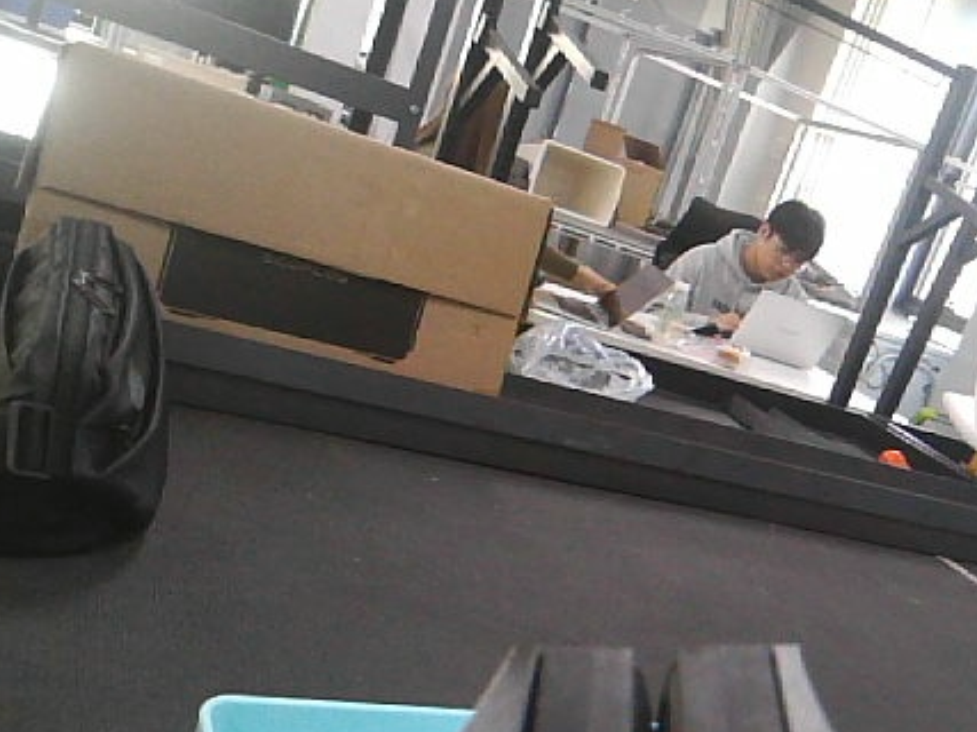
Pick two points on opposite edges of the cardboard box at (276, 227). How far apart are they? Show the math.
True size ≈ 47.4 cm
Opposite edges: (32, 148), (522, 308)
Size in pixels = √((522 − 32)² + (308 − 148)²) = 515 px
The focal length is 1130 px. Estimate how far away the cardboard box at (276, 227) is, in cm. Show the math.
Depth = focal length × true size ÷ size in pixels = 1130 × 47.4 ÷ 515 = 104.0 cm
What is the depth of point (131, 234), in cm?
108.1
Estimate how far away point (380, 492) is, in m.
1.036
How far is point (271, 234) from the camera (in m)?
1.102
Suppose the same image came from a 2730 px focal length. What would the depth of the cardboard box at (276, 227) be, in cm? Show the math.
Depth = focal length × true size ÷ size in pixels = 2730 × 47.4 ÷ 515 = 251.3 cm
